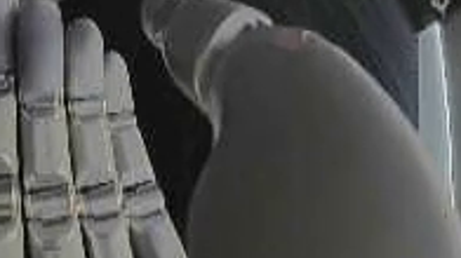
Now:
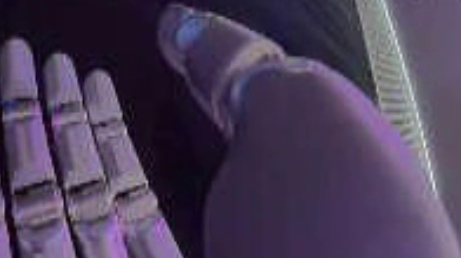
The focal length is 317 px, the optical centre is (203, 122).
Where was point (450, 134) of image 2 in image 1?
out of view
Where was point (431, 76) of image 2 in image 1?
out of view
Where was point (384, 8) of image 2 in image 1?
[446, 109]
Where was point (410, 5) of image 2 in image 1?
out of view
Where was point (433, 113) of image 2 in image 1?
out of view
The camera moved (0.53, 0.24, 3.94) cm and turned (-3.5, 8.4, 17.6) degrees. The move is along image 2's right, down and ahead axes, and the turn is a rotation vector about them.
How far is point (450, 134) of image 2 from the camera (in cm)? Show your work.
Match in image 1: out of view, so can't triangulate
Depth by eye ≈ 127.0 cm
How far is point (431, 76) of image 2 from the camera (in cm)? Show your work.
Match in image 1: out of view, so can't triangulate
Depth by eye ≈ 145.0 cm
